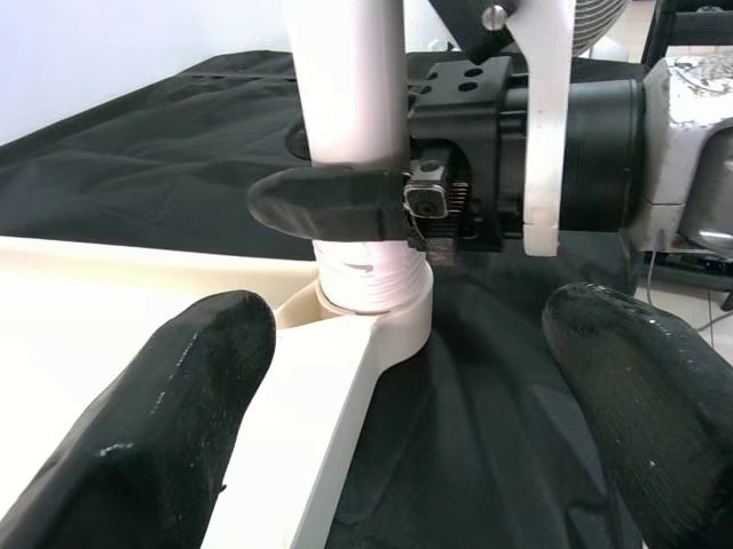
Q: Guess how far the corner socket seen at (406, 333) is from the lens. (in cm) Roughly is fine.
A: 23 cm
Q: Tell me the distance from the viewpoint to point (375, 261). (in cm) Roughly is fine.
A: 20 cm
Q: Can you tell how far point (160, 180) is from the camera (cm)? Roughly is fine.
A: 43 cm
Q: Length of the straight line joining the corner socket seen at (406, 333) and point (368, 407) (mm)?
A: 40 mm
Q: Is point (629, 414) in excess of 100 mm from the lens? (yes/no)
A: no
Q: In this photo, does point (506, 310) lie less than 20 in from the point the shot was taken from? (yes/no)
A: yes
